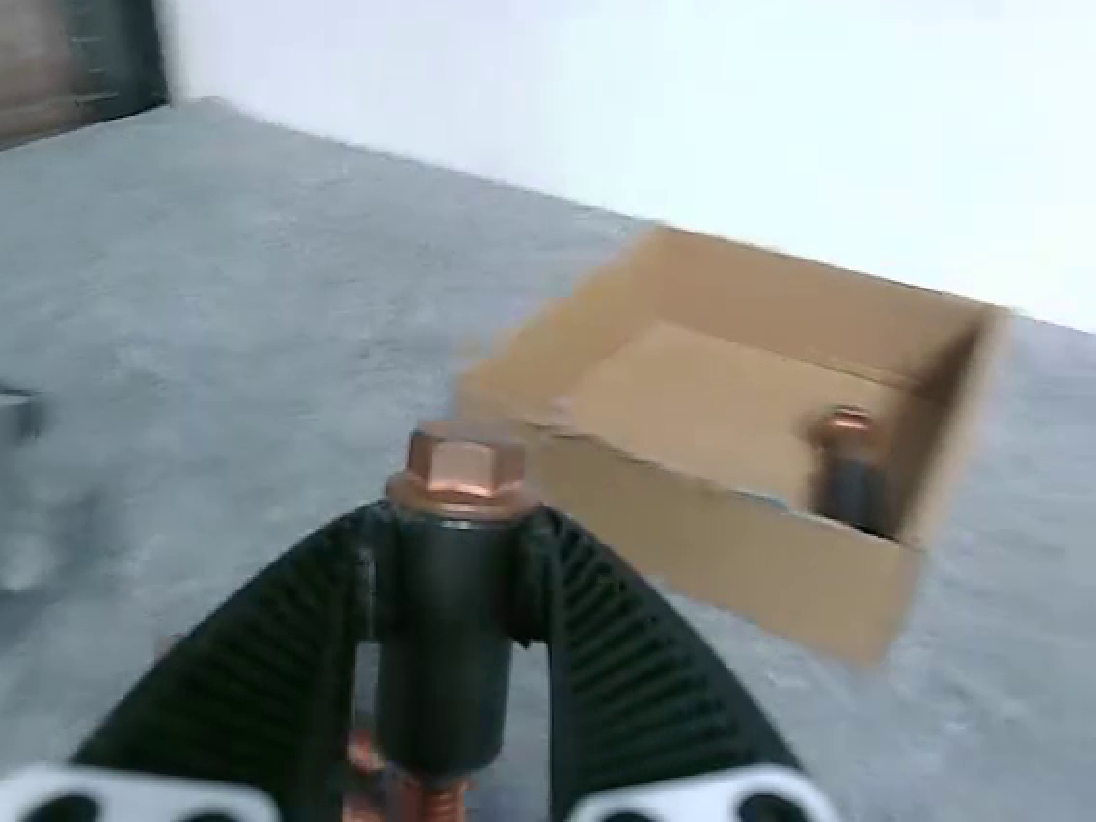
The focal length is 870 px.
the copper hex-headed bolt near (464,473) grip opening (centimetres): 1.6
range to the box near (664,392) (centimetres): 36.5
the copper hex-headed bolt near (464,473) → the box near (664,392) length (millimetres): 264
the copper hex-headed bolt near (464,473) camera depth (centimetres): 11.1
